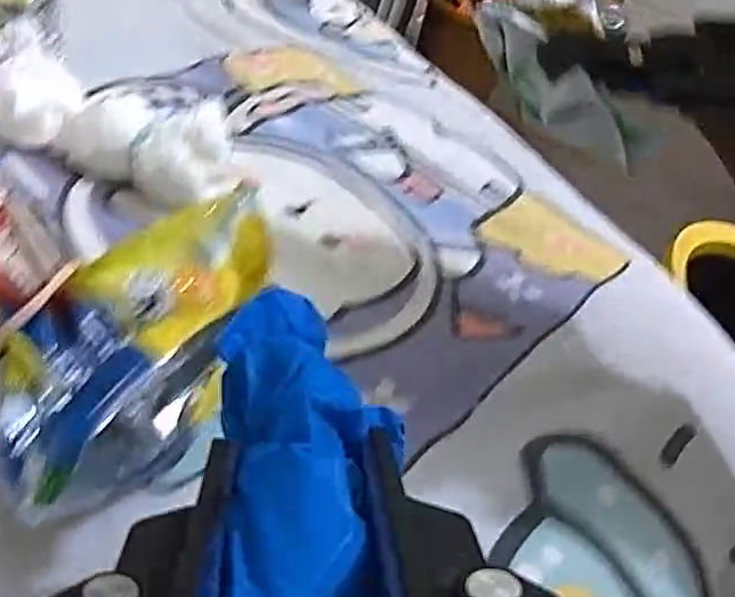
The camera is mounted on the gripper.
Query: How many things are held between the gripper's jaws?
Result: One
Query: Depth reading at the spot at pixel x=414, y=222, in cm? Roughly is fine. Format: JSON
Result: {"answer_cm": 37}
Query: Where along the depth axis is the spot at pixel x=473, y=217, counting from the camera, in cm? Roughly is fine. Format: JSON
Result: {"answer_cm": 39}
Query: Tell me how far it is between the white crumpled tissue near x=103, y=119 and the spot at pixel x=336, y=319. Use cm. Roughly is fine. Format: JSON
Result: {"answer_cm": 14}
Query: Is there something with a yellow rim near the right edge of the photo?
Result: Yes, there is
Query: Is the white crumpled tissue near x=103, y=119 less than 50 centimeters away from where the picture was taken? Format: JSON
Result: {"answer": true}
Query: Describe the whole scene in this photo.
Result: A black gripper holds a crumpled bright blue item over a pale surface printed with cartoon characters. Shiny yellow and blue plastic packaging and crumpled white material lie to the left. A brownish area with more clutter, including a grey-green crumpled item, is visible at the upper right.
